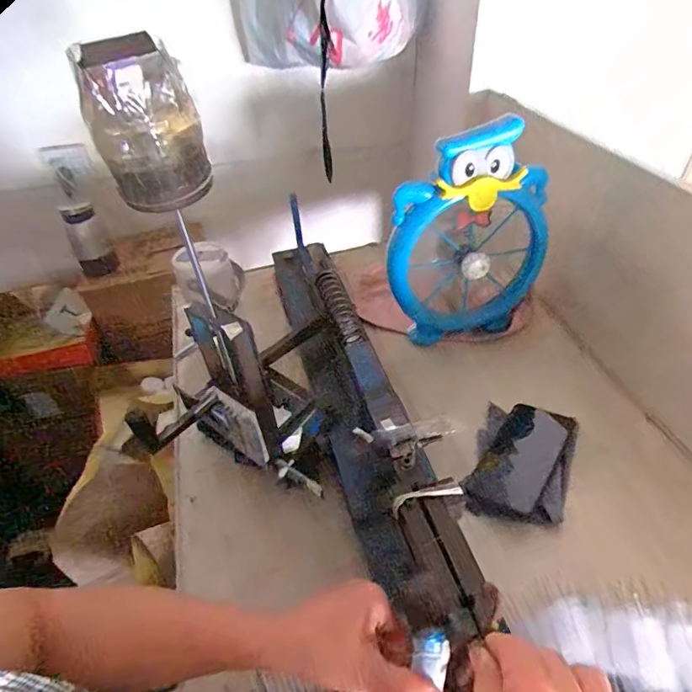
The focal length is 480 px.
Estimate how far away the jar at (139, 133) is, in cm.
28.7
